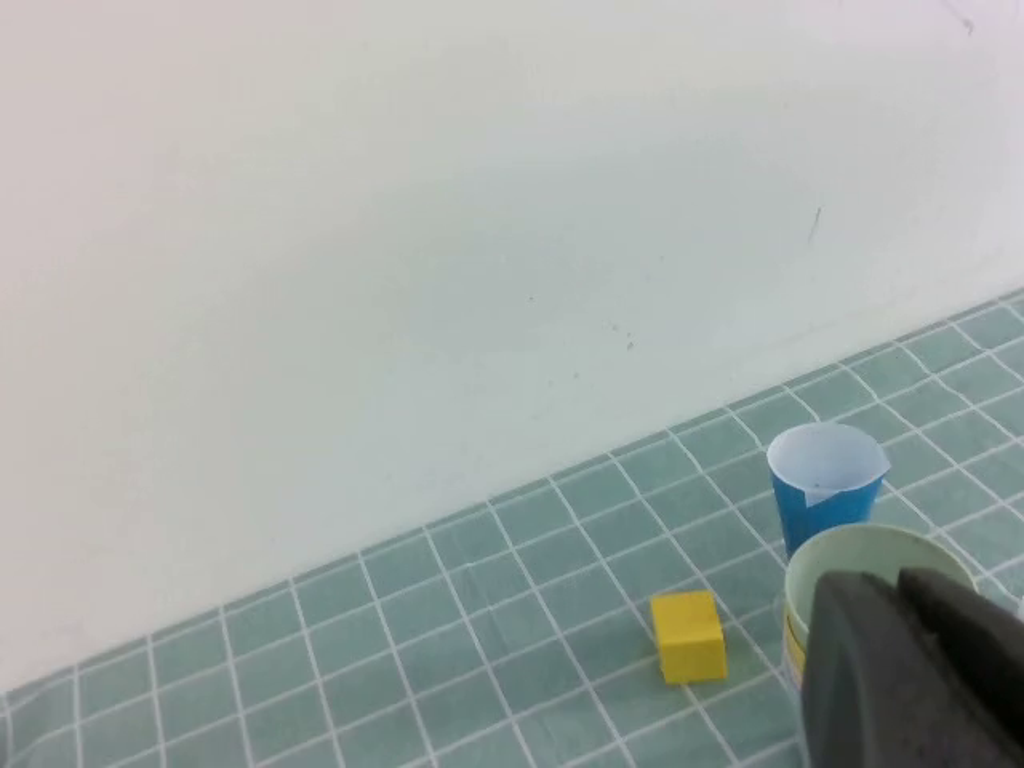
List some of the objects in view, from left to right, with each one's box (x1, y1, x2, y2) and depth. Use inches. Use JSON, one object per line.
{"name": "yellow cube", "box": [651, 590, 726, 683], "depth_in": 21.5}
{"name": "blue cup", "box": [766, 424, 890, 557], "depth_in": 21.2}
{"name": "light green cup", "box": [782, 523, 974, 690], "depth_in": 17.6}

